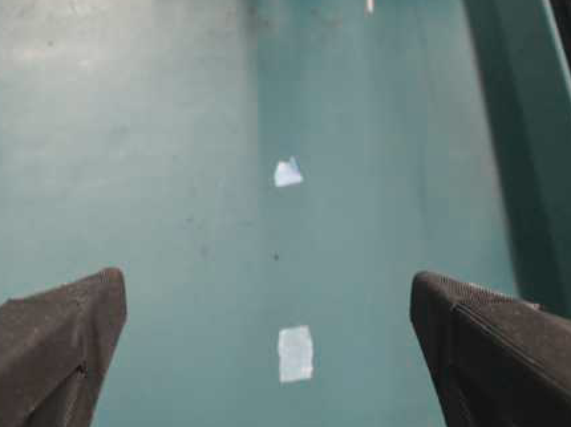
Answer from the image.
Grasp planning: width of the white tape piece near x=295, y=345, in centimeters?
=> 1.0 cm
